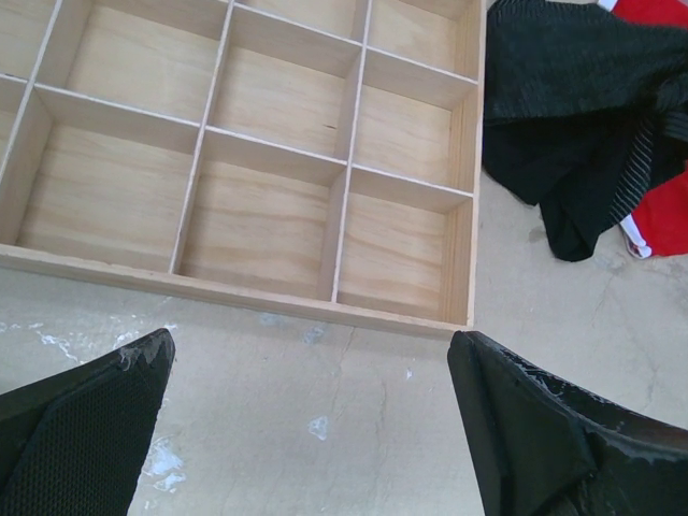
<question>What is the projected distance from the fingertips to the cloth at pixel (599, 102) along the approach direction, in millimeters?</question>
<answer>Approximately 282 millimeters.</answer>
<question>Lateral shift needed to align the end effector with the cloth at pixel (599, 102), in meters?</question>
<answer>0.22 meters right, roughly.</answer>
